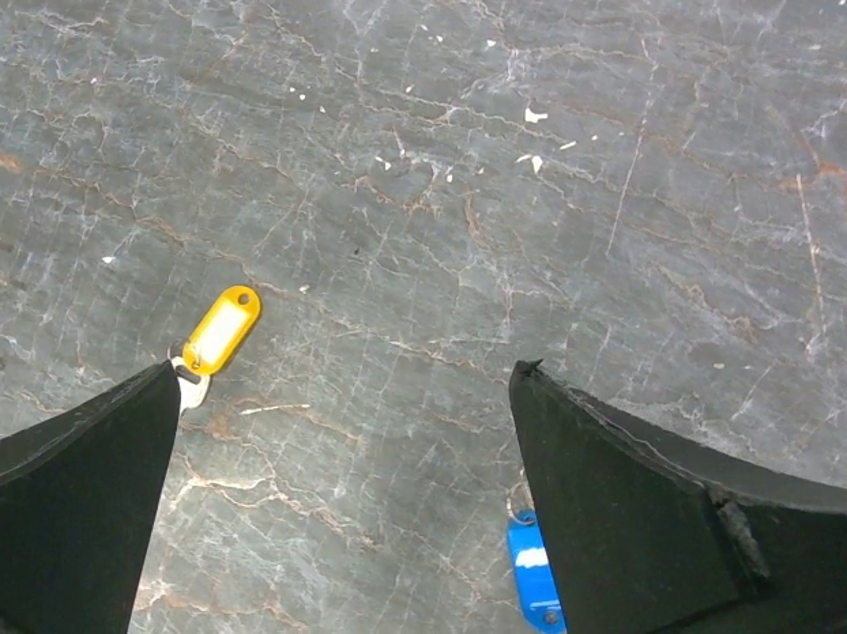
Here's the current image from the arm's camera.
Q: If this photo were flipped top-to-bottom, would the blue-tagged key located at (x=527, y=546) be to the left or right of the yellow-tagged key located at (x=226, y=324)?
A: Right.
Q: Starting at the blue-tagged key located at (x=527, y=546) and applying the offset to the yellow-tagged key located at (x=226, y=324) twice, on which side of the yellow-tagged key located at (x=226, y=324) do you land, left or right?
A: Left.
